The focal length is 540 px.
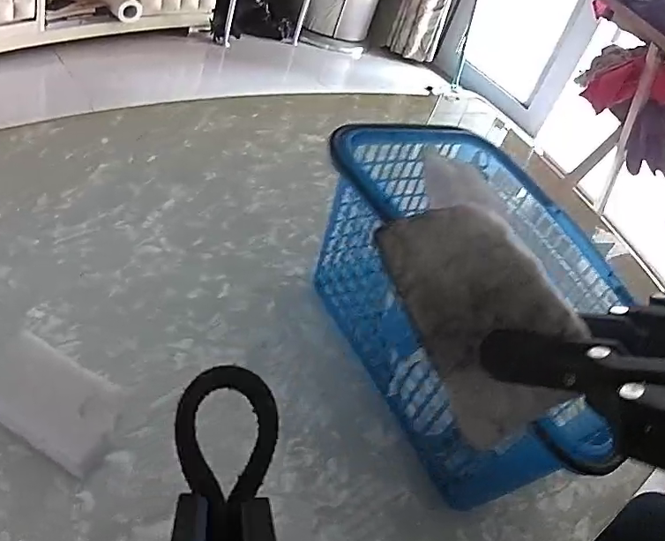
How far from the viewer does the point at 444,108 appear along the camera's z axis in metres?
0.773

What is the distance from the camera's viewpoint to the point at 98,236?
385 millimetres

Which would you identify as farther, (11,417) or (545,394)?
(11,417)

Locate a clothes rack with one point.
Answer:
[661,41]

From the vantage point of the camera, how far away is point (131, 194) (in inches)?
16.93

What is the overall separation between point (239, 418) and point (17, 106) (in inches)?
47.58

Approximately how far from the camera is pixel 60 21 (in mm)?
1348

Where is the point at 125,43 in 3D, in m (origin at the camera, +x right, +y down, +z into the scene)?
(-0.600, -0.737, 1.509)

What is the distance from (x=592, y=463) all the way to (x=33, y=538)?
28.5 cm

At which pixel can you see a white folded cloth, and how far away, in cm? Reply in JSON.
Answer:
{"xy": [46, 409], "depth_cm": 27.4}

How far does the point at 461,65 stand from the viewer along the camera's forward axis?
2032mm

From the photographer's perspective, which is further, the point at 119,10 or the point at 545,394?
the point at 119,10

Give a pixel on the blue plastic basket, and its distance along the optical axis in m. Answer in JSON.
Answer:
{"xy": [399, 166], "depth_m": 0.395}

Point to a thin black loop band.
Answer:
(227, 435)

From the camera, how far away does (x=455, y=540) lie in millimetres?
312

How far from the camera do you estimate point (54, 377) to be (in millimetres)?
291

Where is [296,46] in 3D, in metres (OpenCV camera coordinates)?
(-0.095, -0.820, 1.859)

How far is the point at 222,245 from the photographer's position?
0.421m

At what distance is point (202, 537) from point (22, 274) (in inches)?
12.45

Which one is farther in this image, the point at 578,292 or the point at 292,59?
the point at 292,59

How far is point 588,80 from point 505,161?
0.676 metres
